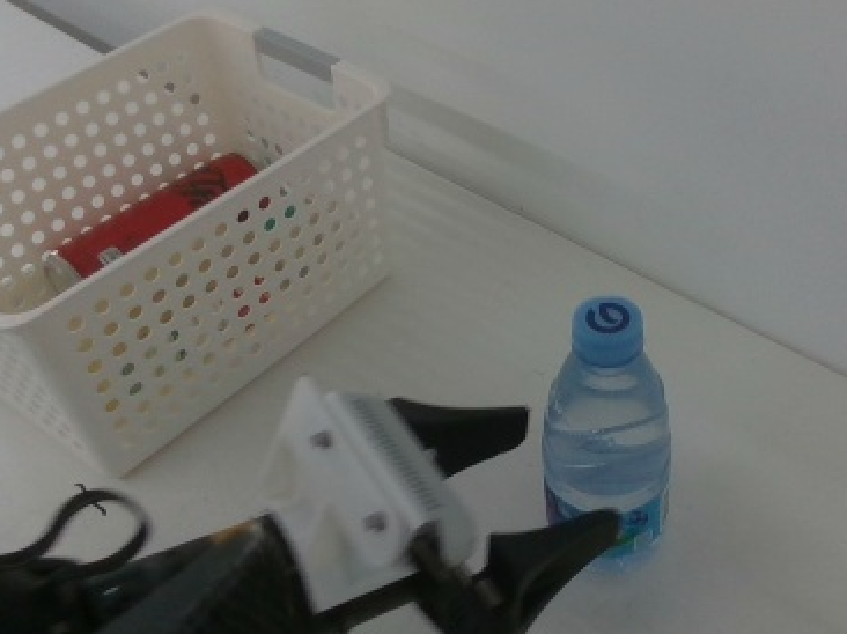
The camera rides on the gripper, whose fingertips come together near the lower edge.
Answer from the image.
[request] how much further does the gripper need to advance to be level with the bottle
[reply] around 324 millimetres
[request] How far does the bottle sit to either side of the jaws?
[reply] right 18 millimetres
